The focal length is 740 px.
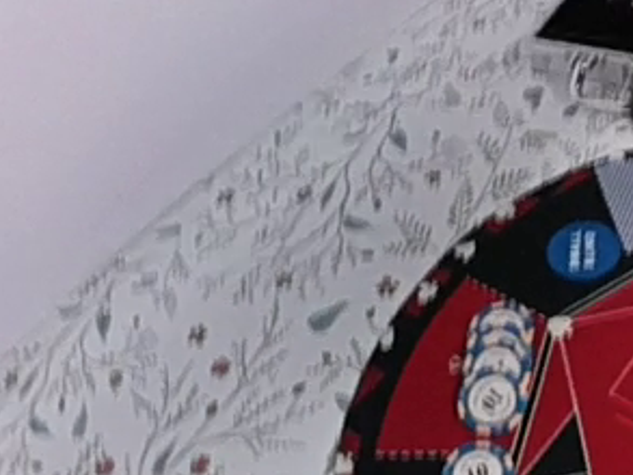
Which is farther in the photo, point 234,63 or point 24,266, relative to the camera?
point 234,63

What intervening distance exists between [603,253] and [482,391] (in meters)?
0.126

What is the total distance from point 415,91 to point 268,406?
0.321m

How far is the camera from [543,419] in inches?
15.20

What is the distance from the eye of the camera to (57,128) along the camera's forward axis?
21.67 inches

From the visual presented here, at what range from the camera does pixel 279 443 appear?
43.9 cm

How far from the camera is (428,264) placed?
497 millimetres

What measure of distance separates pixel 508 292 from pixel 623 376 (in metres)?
0.097

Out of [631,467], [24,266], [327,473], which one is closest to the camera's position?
[631,467]

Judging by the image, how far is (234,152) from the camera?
0.669 m

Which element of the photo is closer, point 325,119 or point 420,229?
point 420,229

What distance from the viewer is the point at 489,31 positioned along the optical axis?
26.59 inches

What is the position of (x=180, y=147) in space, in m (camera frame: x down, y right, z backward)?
(-0.077, -0.118, -0.630)

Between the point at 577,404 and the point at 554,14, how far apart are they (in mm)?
369

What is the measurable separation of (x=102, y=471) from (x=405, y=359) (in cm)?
21.7

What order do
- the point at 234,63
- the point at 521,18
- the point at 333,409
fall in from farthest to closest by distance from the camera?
1. the point at 521,18
2. the point at 234,63
3. the point at 333,409

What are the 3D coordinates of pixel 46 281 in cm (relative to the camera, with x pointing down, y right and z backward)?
(3.7, -22.7, -59.1)

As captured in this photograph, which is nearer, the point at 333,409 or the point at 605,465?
the point at 605,465

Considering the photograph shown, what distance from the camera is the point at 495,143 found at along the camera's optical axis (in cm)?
56.1

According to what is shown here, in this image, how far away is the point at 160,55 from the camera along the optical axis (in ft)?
1.916

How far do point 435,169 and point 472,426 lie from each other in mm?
230

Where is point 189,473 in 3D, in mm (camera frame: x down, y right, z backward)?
(148, -82, -445)

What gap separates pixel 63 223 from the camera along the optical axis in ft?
1.914
